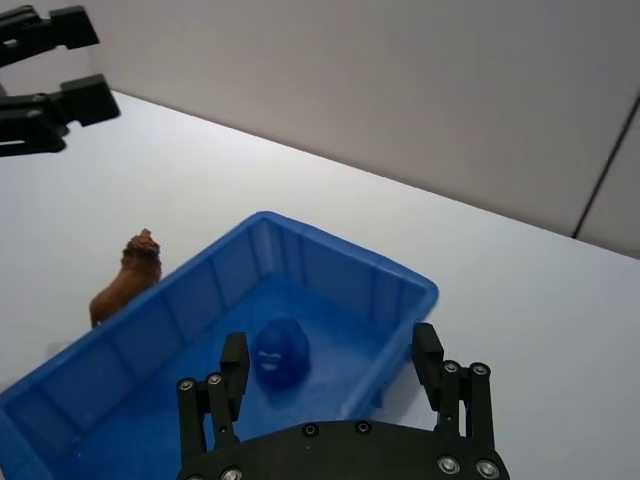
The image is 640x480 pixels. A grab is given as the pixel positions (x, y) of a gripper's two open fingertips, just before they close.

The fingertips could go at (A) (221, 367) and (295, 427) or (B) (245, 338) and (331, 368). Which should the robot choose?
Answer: B

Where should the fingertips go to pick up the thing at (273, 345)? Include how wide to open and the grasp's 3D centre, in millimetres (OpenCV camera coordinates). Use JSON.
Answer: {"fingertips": [[241, 369], [323, 352]], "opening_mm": 64, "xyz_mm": [-27, 93, 306]}

